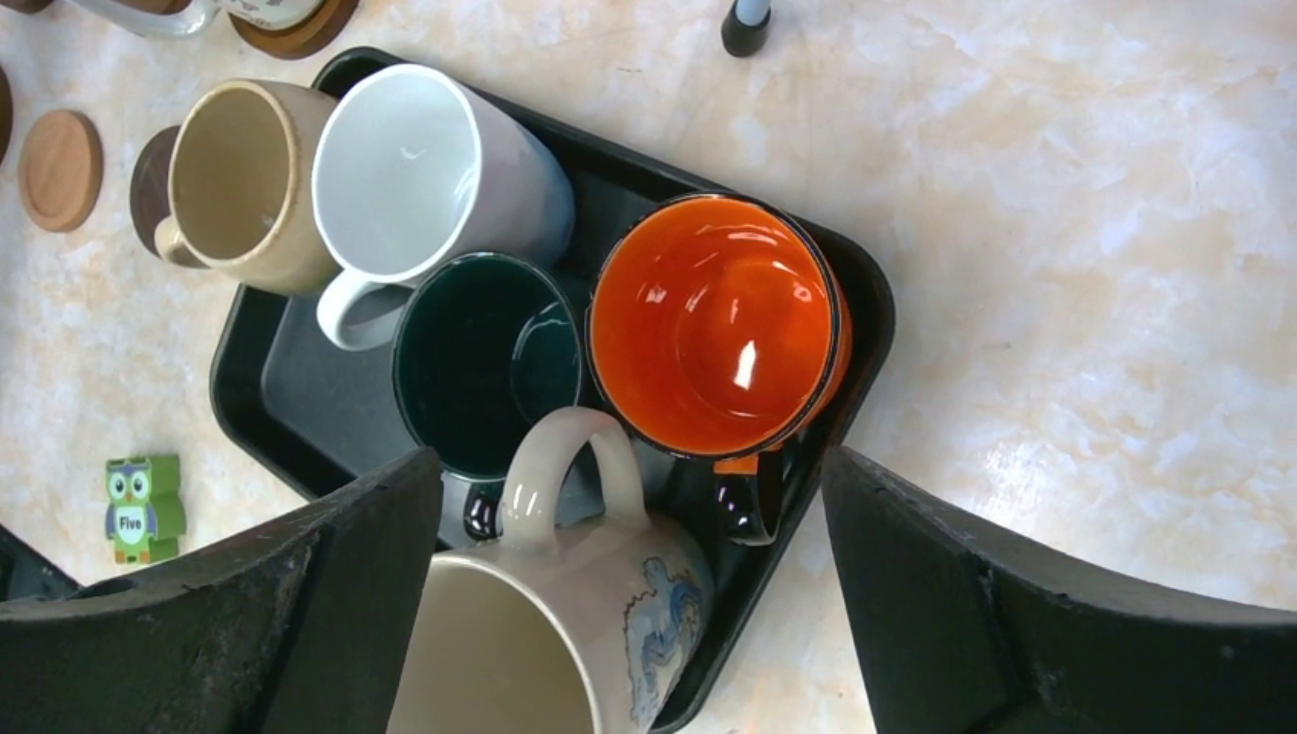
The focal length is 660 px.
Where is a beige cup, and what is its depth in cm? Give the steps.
Pixel: (240, 230)
Edge pixels: (240, 280), (284, 84)
Size in pixels = sqrt((284 - 240)^2 + (280 - 84)^2) = 201 px
Physical size: about 9.0 cm
Depth = focal length * physical size / size in pixels = 660 * 9.0 / 201 = 29.6 cm
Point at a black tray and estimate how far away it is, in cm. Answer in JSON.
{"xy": [303, 404], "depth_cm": 40.1}
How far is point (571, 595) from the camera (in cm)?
19.1
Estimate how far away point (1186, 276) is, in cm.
24.2
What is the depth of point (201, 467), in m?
0.435
